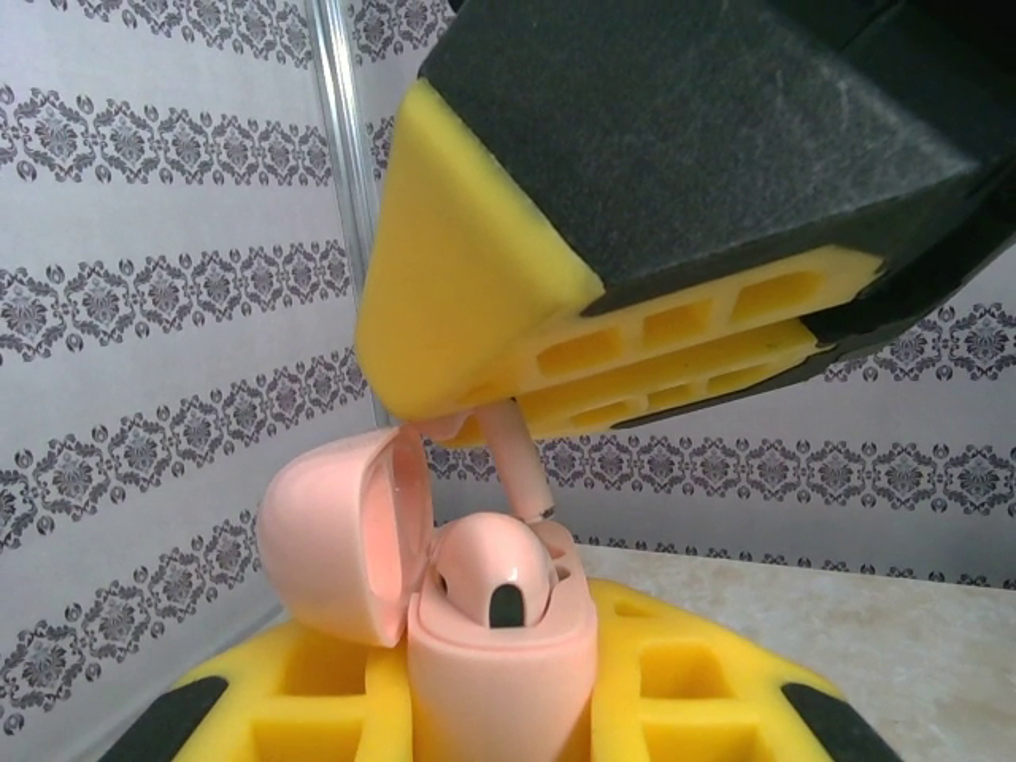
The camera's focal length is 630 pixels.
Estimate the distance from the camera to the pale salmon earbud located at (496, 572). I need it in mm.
61 mm.
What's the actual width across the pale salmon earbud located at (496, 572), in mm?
13 mm.
